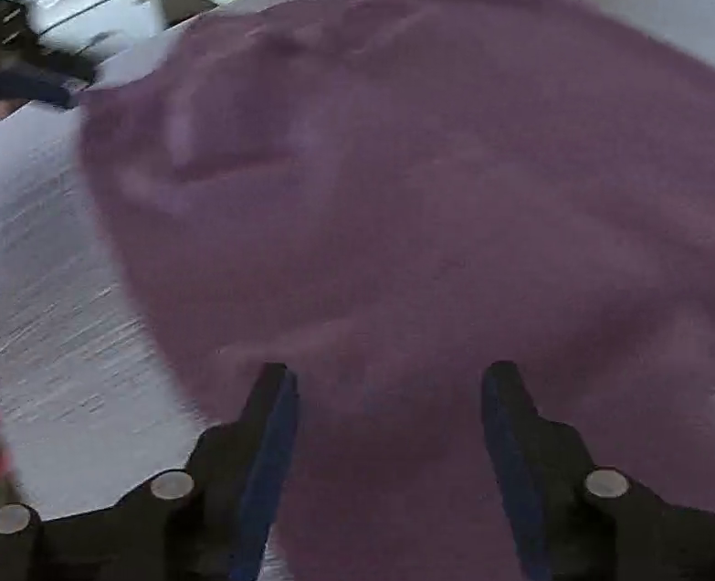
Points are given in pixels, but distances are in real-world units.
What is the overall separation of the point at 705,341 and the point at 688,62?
0.21 m

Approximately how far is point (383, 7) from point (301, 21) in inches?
2.21

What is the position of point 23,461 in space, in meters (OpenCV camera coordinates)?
(-0.132, 0.071, 0.186)

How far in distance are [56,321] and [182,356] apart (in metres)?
0.07

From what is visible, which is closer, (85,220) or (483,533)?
(483,533)

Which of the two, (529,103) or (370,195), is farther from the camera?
(529,103)

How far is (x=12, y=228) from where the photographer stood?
0.27 m

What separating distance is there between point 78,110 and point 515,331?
0.31 meters

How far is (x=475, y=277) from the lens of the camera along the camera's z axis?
8.10 inches

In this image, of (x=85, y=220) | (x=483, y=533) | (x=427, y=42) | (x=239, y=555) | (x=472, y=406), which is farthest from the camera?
(x=427, y=42)

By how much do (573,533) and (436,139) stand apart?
0.693ft

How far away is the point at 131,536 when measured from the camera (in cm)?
6.9

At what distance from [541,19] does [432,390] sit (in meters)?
0.26

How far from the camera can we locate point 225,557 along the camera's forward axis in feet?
0.23

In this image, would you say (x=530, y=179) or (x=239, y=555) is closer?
(x=239, y=555)

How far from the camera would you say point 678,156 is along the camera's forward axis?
9.77 inches

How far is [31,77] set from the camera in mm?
275

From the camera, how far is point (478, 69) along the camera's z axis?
28.9cm

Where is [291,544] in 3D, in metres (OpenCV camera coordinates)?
(-0.021, 0.080, 0.163)

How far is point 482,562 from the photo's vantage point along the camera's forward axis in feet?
0.50

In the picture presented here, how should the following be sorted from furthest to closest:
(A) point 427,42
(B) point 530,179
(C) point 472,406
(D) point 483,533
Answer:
(A) point 427,42
(B) point 530,179
(C) point 472,406
(D) point 483,533

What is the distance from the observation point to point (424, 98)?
10.88 inches

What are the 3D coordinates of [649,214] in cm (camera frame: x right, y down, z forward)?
(12.9, -3.1, 22.2)
